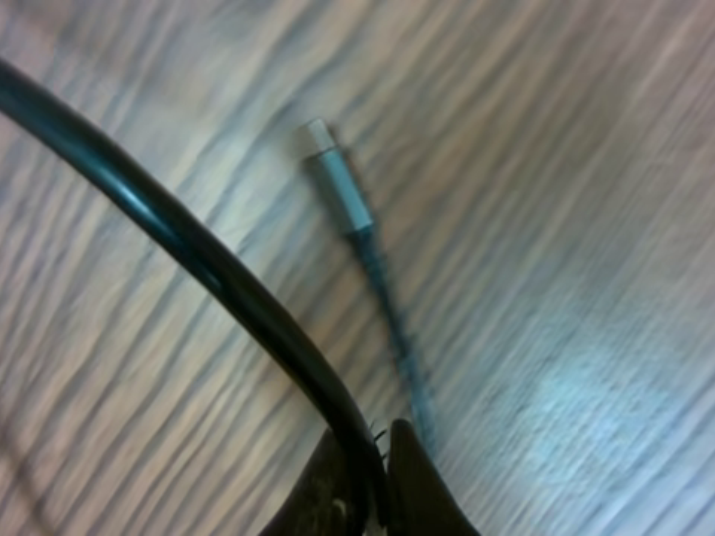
Input: Estimate the distance between the camera and the surface at (651, 411). I need it in cm.
Output: 14
Input: How far back from the lens is the surface at (225, 386) in cm?
Output: 14
Input: Is the camera more than 6 cm away from the surface at (79, 426)? Answer yes or no.
Output: Yes.
Input: From this vantage point, how far off is the surface at (277, 450) in cm?
Output: 15
